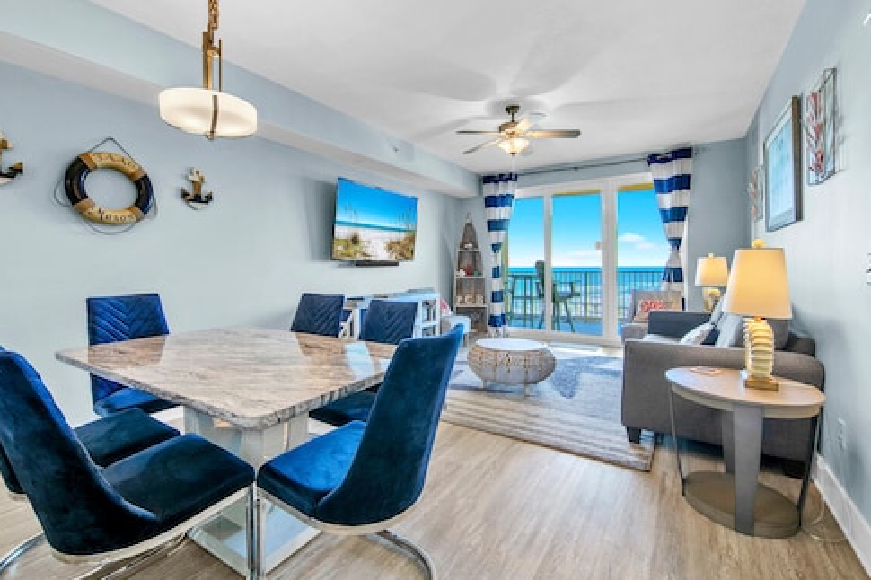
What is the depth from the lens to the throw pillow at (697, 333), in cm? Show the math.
Edge pixels: (680, 339), (715, 337)
Physical span across the view ≈ 25.3 cm
Span in pixels = √((715 - 680)² + (339 - 337)²) = 35 px
Focal length ≈ 410 px
Depth = focal length · physical span / span in pixels = 410 · 25.3 / 35 = 296.4 cm
